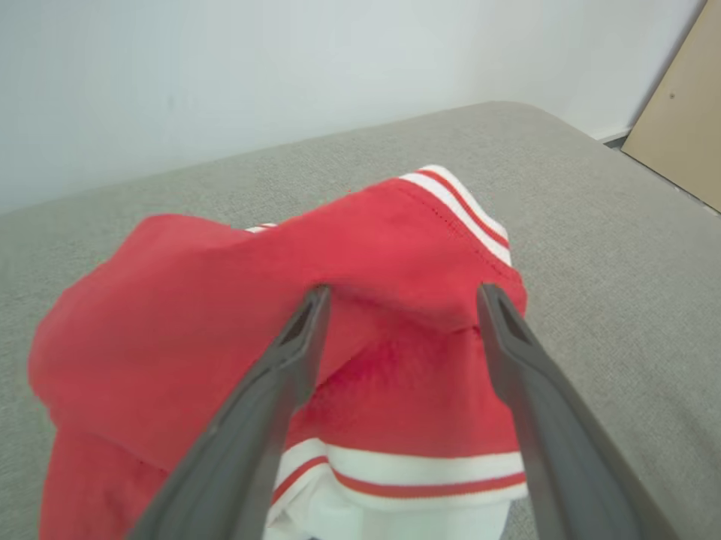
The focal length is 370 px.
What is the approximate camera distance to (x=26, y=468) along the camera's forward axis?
170 millimetres

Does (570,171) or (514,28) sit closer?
(570,171)

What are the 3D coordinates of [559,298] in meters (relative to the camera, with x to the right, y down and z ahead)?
(0.163, 0.023, 0.280)

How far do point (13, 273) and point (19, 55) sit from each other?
0.893ft

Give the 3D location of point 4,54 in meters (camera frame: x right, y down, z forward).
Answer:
(-0.345, -0.210, 0.372)

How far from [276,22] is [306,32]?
4.1 centimetres

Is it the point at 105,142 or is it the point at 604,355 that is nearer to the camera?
the point at 604,355

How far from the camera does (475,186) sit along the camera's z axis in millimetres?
377

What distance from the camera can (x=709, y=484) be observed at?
201mm

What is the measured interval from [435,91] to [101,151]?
1.685 ft

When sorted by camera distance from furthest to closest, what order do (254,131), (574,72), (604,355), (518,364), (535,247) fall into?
(574,72) → (254,131) → (535,247) → (604,355) → (518,364)

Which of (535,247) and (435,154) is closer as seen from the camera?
(535,247)

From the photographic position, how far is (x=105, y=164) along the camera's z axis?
0.482m

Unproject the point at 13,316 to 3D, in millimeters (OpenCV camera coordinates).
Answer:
(-203, 28, 224)

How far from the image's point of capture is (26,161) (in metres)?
0.440

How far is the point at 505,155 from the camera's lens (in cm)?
44.3

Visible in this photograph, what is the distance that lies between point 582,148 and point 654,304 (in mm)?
284

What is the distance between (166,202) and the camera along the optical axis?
0.319 metres

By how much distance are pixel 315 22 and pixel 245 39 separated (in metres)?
0.094

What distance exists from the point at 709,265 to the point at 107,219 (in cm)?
57.2

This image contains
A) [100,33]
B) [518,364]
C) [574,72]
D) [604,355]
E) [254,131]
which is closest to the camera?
[518,364]

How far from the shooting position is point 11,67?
38.2 centimetres

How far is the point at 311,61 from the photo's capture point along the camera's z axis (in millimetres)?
520
